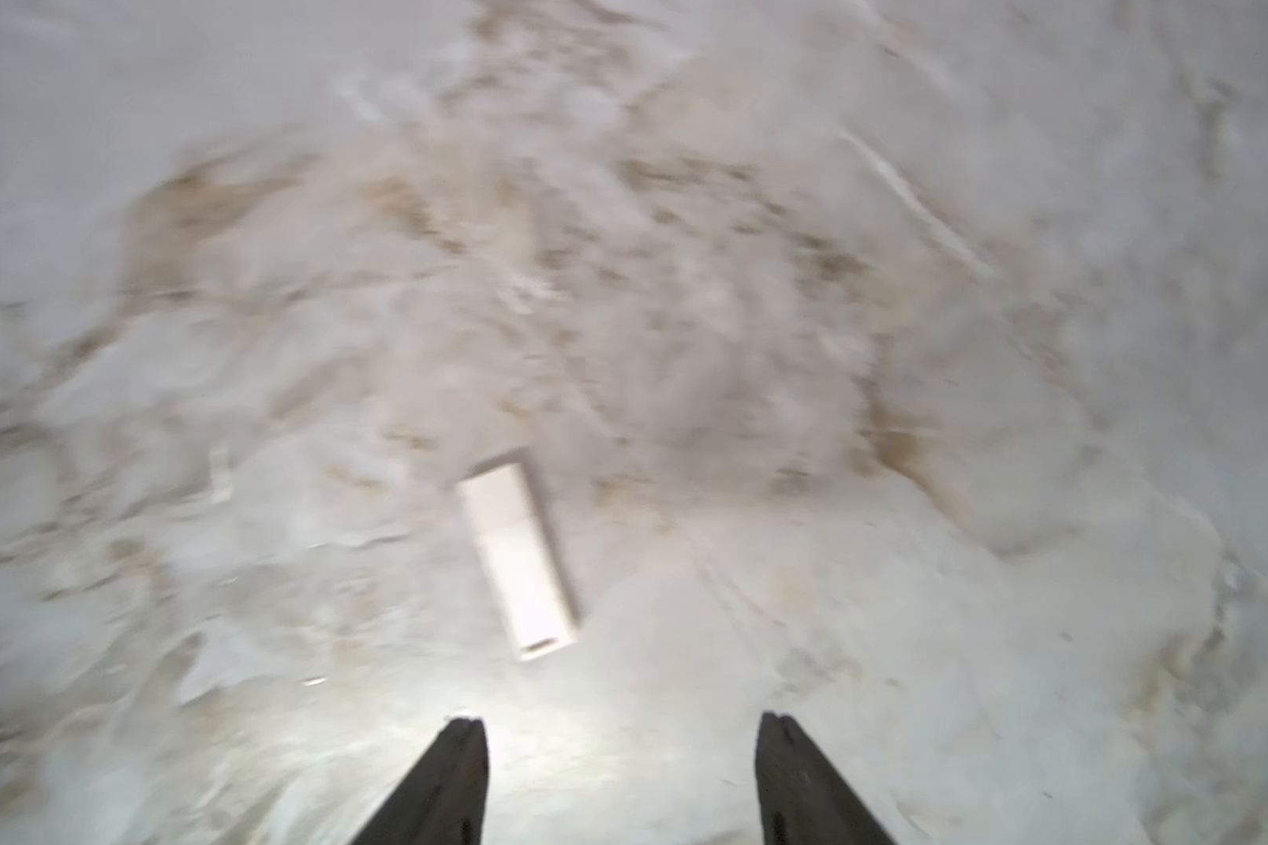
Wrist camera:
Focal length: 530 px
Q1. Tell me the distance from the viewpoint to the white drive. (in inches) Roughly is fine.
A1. 7 in

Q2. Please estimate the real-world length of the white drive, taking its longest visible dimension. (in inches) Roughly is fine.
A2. 2 in

